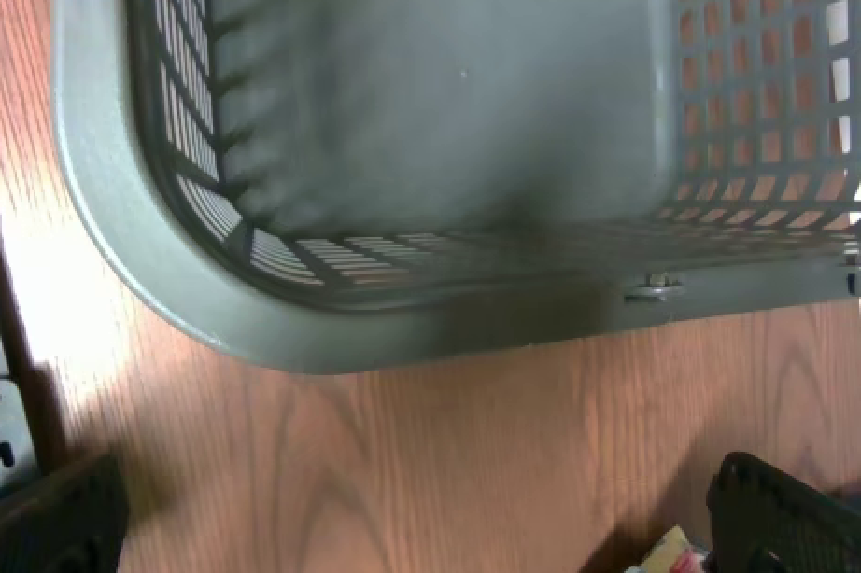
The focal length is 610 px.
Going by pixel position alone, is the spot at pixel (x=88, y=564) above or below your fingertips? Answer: Below.
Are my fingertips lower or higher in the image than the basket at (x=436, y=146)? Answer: Lower.
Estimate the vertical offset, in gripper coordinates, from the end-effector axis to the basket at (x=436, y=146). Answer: Down 36 millimetres.
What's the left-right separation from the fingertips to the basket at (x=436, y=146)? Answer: Right 16 millimetres.
